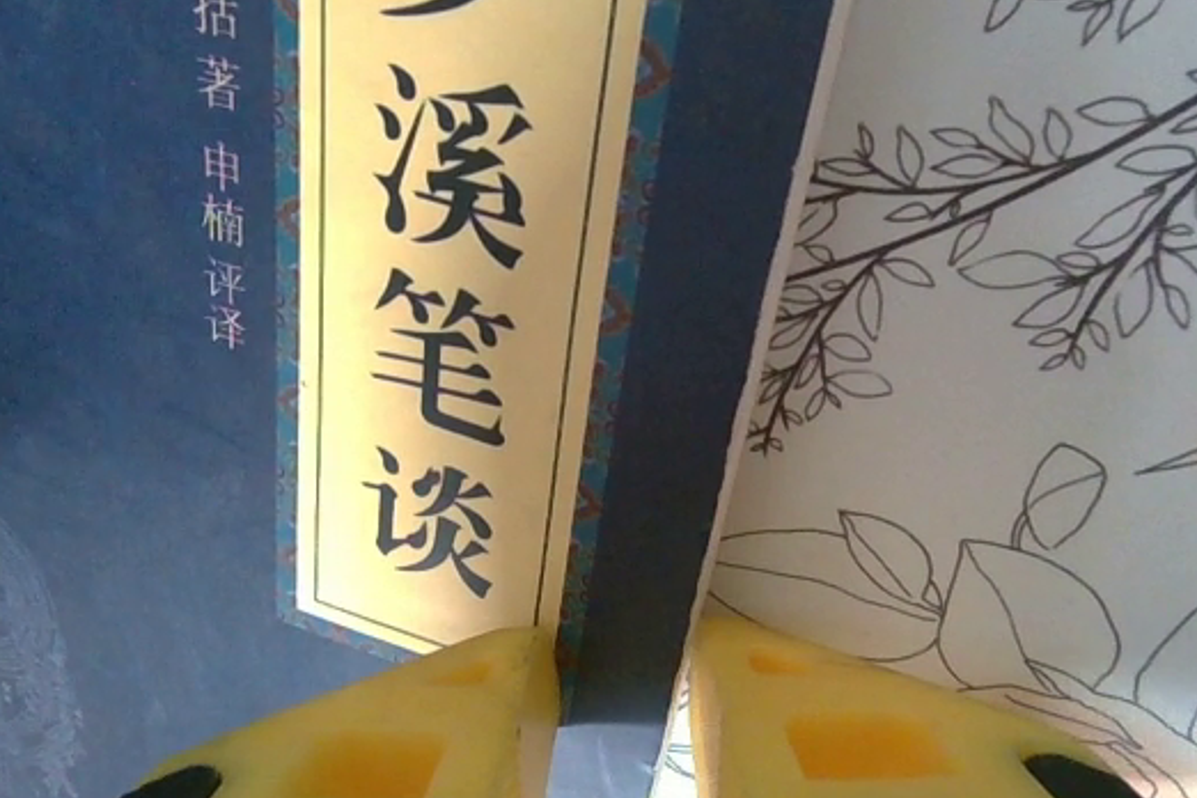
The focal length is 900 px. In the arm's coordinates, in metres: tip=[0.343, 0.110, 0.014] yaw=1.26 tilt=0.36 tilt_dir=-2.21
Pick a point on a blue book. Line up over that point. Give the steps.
Blue book: pixel (74, 232)
Where the gripper would land: (616, 663)
Error right in the image ≈ -0.059 m
Error up in the image ≈ 0.044 m
Image right, in the arm's axes = (cos(yaw), sin(yaw)) = (cos(1.26), sin(1.26)) = (0.306, 0.952)
Image up, in the arm's axes = (-sin(yaw), cos(yaw)) = (-0.952, 0.306)
Move = error right × image right + error up × image up = -0.059 × (0.306, 0.952) + 0.044 × (-0.952, 0.306) = (-0.060, -0.043) m
New position = tip + move = (0.343, 0.110) + (-0.060, -0.043) = (0.283, 0.067) m
Length of the move = √((-0.060)² + (-0.043)²) = 0.074 m
Lined up to begin with (within 0.02 m)? 0.074 ≥ 0.02, so no
